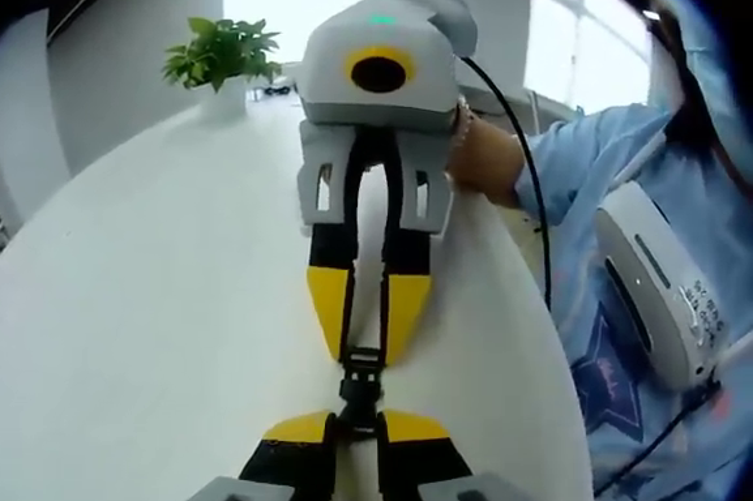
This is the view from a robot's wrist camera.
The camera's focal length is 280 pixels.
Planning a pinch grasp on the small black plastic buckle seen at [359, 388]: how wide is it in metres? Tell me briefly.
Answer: Something like 0.021 metres.
